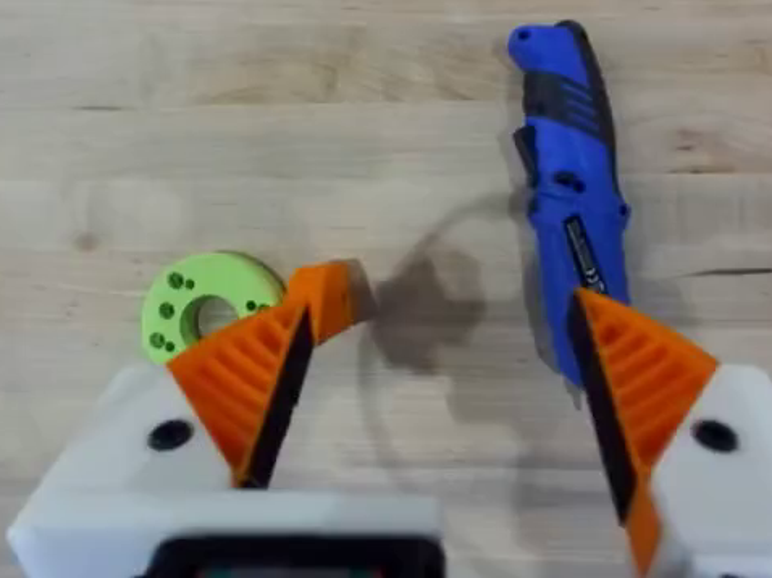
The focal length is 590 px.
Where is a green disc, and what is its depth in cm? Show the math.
Pixel: (226, 276)
Edge pixels: (142, 327), (262, 265)
Apparent size = sqrt((262 - 142)**2 + (327 - 265)**2) = 135 px
Real size ~ 8.3 cm
Distance from the camera = focal length * real size / apparent size = 590 * 8.3 / 135 = 36.3 cm
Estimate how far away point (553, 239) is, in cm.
31.9
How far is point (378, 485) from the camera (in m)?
0.372
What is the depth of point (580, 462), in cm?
36.1
